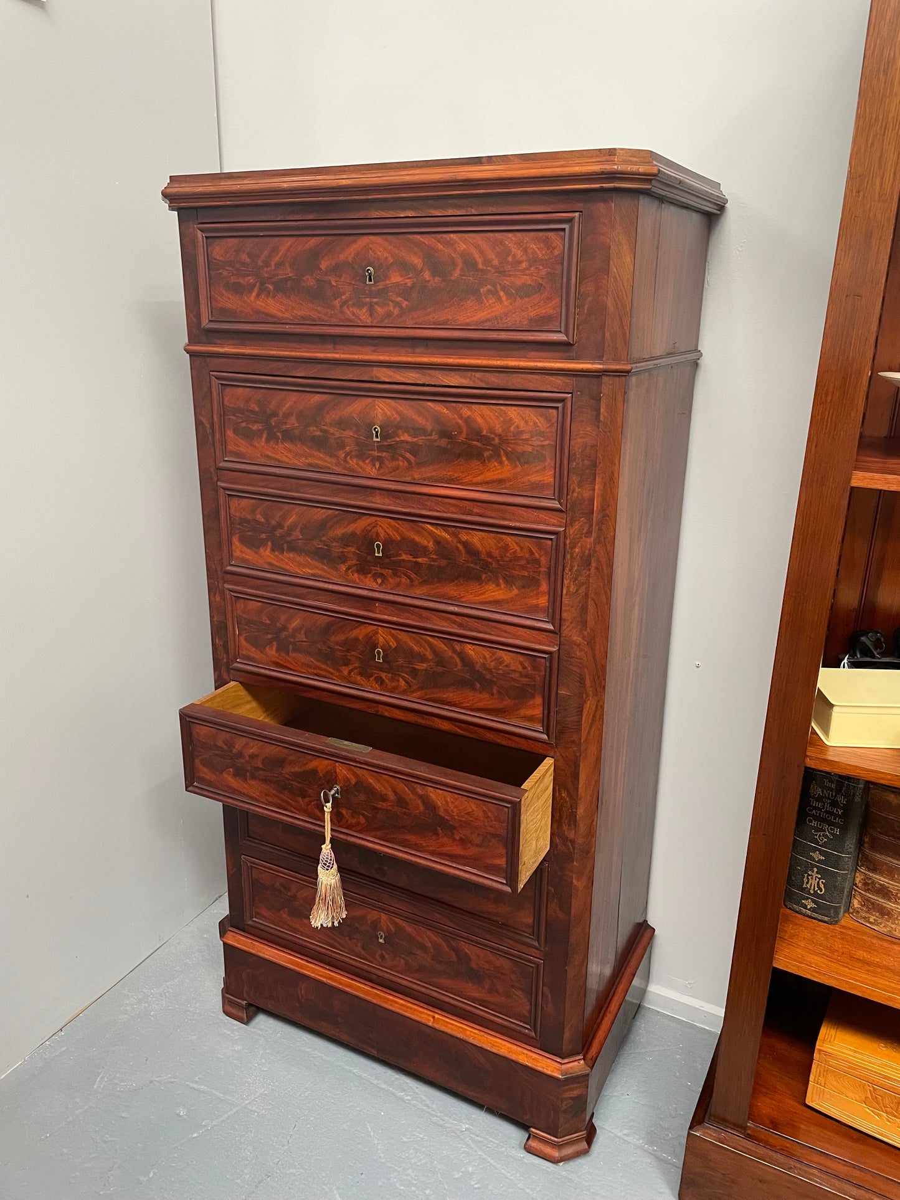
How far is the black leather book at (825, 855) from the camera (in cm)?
137.7
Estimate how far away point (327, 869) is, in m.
1.46
